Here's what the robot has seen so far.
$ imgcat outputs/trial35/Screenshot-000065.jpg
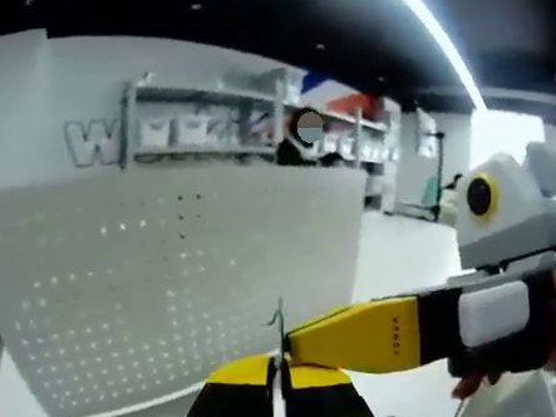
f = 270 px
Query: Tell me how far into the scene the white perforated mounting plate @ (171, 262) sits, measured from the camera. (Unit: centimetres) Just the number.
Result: 33.0
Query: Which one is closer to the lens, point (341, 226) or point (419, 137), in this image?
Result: point (341, 226)
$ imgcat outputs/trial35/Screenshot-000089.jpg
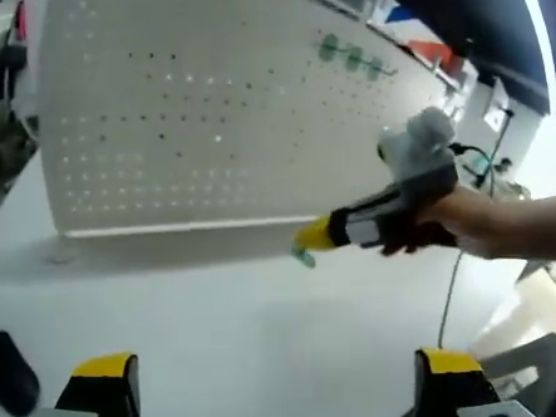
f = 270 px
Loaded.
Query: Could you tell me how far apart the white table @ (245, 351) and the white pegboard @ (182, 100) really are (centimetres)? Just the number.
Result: 30.4
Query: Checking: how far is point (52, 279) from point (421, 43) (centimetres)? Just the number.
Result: 474.4
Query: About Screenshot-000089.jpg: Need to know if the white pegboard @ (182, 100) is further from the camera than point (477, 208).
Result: yep
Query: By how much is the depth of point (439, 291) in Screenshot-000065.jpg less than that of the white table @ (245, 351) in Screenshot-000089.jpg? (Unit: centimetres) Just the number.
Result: 18.5
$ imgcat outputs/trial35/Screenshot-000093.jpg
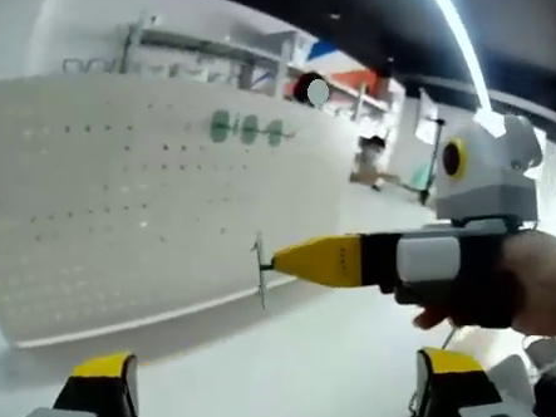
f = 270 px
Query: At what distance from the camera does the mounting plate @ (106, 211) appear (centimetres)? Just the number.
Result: 28.7
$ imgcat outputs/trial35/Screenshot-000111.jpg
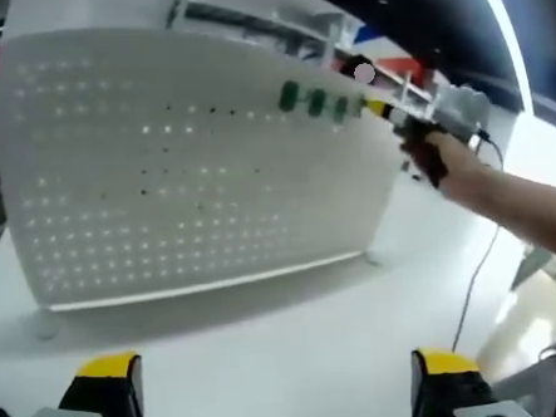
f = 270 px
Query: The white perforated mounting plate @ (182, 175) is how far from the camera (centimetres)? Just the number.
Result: 31.4
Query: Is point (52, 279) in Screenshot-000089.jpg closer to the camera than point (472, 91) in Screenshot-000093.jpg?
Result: yep
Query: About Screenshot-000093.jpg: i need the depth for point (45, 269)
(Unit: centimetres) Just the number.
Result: 24.2
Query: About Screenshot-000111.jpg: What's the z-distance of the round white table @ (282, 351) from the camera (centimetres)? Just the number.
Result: 33.9
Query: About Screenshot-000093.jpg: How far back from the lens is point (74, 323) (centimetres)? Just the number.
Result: 28.7
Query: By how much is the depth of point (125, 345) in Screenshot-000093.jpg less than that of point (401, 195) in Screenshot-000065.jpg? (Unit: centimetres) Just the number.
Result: 458.7
